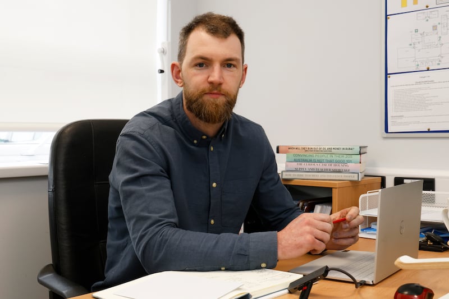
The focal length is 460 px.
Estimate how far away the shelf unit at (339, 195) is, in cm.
177.2
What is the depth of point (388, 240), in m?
1.053
